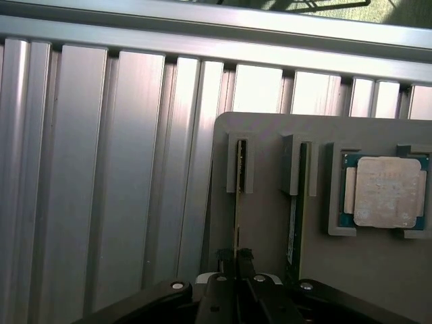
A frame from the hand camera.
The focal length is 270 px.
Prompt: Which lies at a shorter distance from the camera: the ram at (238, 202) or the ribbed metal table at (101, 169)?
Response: ram

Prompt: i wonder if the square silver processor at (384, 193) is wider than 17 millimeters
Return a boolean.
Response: True

